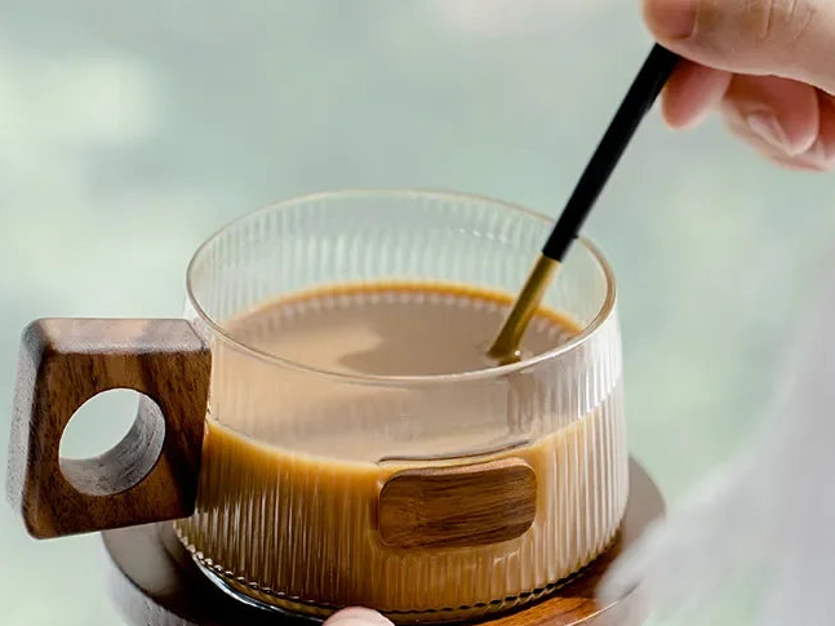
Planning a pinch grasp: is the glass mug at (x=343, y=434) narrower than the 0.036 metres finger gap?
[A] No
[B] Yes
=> [A] No
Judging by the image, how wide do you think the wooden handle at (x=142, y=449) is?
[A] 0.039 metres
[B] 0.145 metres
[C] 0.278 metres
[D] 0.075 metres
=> [A] 0.039 metres
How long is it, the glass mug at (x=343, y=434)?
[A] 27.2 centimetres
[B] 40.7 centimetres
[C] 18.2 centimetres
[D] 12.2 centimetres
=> [D] 12.2 centimetres
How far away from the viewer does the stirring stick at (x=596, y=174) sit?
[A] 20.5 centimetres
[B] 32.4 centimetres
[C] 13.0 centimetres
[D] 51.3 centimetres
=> [D] 51.3 centimetres
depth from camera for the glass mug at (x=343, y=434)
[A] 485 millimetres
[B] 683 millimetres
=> [A] 485 millimetres
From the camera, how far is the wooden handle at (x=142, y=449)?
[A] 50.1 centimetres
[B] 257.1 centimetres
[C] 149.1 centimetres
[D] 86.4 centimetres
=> [A] 50.1 centimetres
